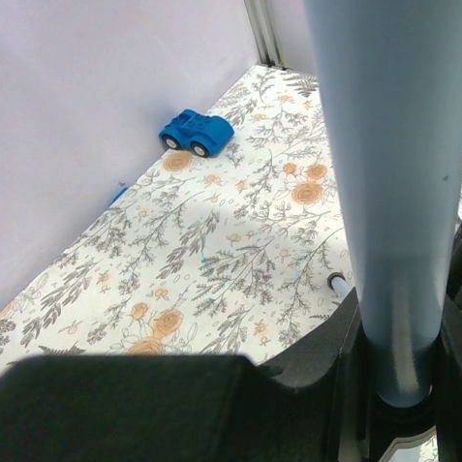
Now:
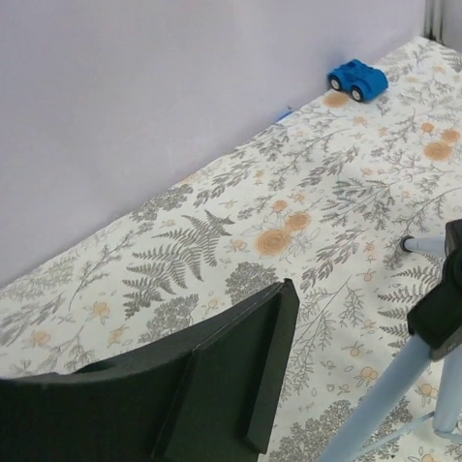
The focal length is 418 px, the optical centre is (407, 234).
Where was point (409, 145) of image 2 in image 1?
[274, 194]
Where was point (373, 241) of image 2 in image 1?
[262, 319]
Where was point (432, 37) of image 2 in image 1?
[270, 62]
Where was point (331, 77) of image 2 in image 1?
[164, 137]
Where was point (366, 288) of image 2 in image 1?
hidden
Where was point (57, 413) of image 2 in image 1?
on the gripper
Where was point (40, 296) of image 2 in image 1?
out of view
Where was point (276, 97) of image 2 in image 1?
[100, 177]
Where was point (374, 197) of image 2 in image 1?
[250, 266]
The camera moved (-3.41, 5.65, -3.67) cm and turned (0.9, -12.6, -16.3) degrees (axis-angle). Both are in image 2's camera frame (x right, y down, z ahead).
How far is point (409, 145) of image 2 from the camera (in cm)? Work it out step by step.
Match in image 1: (274, 194)
Lens distortion: small
Corrected for the turn = (274, 194) rotated by (-0.9, 12.6, 16.3) degrees = (384, 181)
Shift in y = 181 − 145 = 36 px
Pixels from centre = 181 − 234 = -53 px
Depth = (focal length × move down − pixels from centre × move ahead) ÷ shift = (418 × 5.65 − (-53) × (-3.67)) ÷ 36 = (2361.7 − 194.51) ÷ 36 = 2167.19 ÷ 36 = 60.2 cm
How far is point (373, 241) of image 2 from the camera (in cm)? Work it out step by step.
Match in image 1: (262, 319)
Lens distortion: small
Corrected for the turn = (262, 319) rotated by (-0.9, 12.6, 16.3) degrees = (340, 292)
Shift in y = 292 − 241 = 51 px
Pixels from centre = 292 − 234 = 58 px
Depth = (focal length × move down − pixels from centre × move ahead) ÷ shift = (418 × 5.65 − 58 × (-3.67)) ÷ 51 = (2361.7 − (-212.86)) ÷ 51 = 2574.56 ÷ 51 = 50.5 cm
